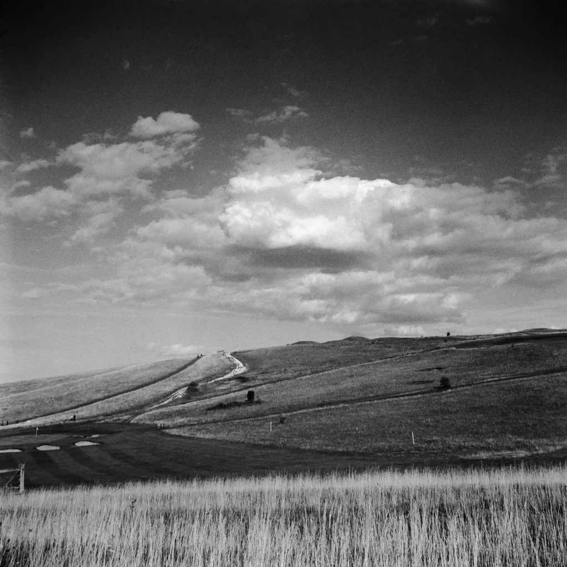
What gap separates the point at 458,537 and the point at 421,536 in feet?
3.46

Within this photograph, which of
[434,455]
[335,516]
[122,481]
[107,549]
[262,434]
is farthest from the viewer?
[262,434]

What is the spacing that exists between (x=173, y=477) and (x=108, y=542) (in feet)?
70.8

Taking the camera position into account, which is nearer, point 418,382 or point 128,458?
point 128,458

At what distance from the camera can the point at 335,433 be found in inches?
2047

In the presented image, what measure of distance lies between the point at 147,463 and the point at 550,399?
46.1 m

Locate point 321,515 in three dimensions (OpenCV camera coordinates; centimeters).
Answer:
(128, 784, 1556)

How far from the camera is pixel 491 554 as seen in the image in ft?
32.5

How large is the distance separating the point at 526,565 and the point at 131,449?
4435cm

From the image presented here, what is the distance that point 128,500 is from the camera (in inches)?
702

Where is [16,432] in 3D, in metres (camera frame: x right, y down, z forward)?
(-42.43, 23.70, 73.19)

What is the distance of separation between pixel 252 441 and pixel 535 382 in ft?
133

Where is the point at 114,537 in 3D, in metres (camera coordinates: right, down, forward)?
(-4.00, 6.03, 10.95)

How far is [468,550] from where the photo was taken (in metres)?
9.99

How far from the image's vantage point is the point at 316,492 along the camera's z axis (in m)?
18.6

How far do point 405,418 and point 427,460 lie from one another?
854 inches

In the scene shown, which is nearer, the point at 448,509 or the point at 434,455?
the point at 448,509

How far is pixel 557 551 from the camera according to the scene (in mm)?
9594

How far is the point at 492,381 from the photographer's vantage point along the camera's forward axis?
70438 millimetres

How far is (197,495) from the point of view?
1934cm

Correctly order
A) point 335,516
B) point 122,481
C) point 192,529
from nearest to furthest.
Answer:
1. point 192,529
2. point 335,516
3. point 122,481

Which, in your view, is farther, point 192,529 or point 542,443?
point 542,443

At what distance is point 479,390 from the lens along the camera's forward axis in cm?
6538
